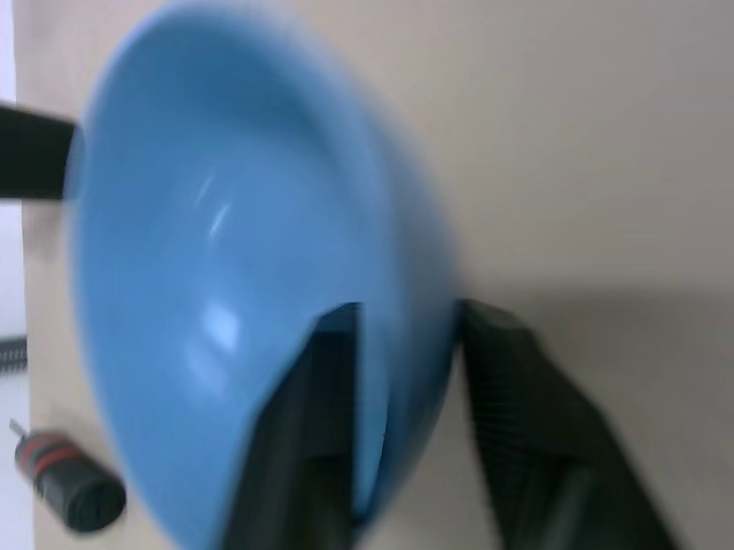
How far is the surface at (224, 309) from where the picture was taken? around 6.6 inches
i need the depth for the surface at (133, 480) around 5.7 inches
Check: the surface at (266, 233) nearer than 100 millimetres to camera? nope
